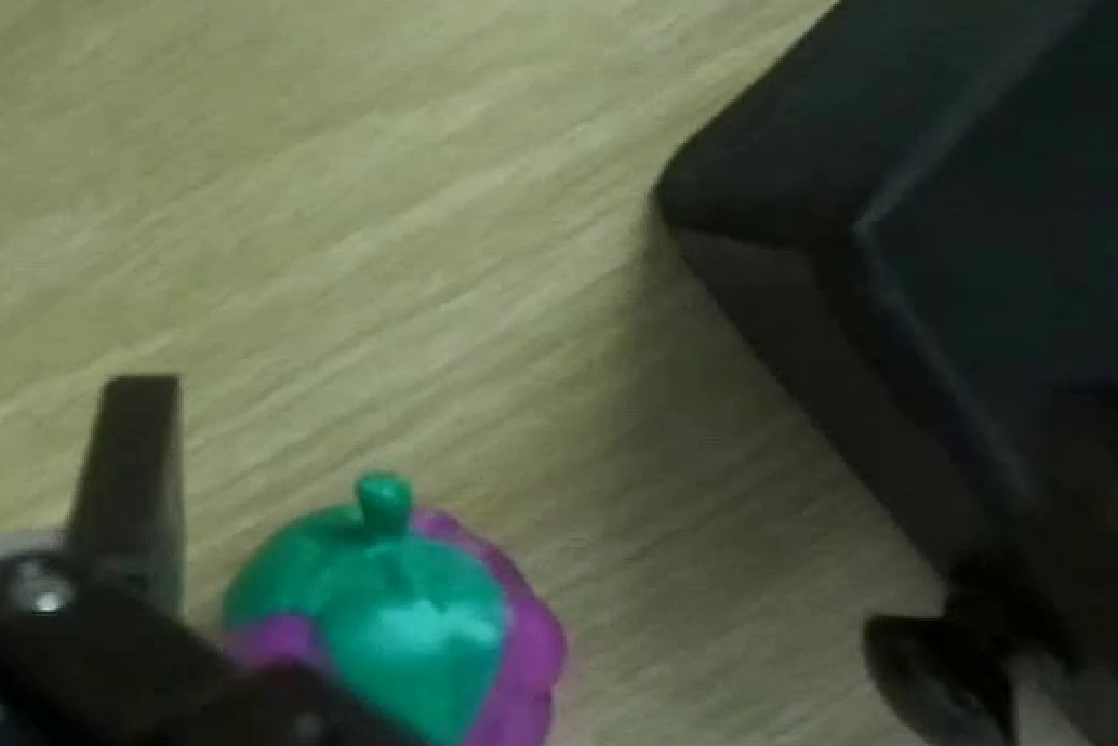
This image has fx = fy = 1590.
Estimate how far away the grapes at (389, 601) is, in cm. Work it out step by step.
Physical span ≈ 4.3 cm
Opposite edges: (266, 542), (556, 683)
Apparent span = √((556 − 266)² + (683 − 542)²) = 322 px
Distance = focal length × physical span ÷ apparent span = 1590 × 4.3 ÷ 322 = 21.2 cm
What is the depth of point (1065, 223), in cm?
23.8
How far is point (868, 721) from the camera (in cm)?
24.7
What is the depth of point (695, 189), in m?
0.215
